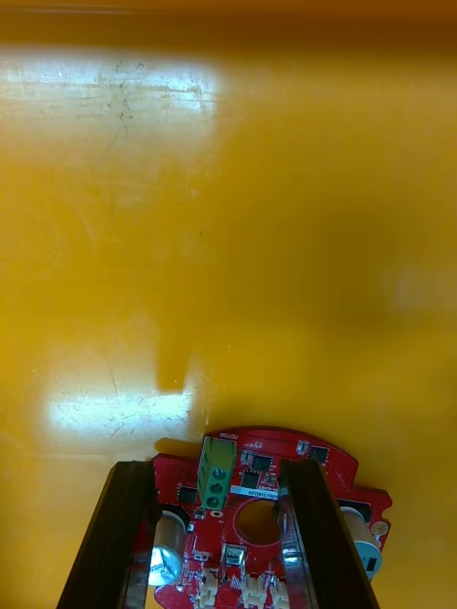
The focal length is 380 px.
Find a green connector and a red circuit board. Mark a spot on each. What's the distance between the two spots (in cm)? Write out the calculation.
Green connector: at (216, 466), depth ≈ 11.8 cm
Red circuit board: at (205, 542), depth ≈ 13.3 cm
Offset in the image plane ≈ 3.5 cm
Depth offset = 13.3 - 11.8 = 1.5 cm
Distance = sqrt(offset in the image plane^2 + depth offset^2) = sqrt(3.5^2 + 1.5^2) = 3.8 cm
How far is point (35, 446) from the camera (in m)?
0.130
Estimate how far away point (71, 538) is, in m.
0.148
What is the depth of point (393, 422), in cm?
12.2
